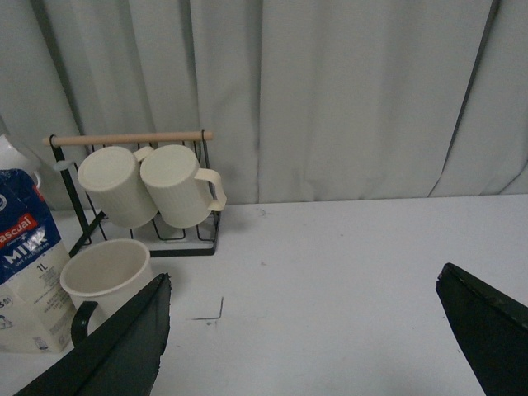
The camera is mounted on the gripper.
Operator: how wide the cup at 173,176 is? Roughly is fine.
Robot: 8cm
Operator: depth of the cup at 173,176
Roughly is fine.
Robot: 42cm
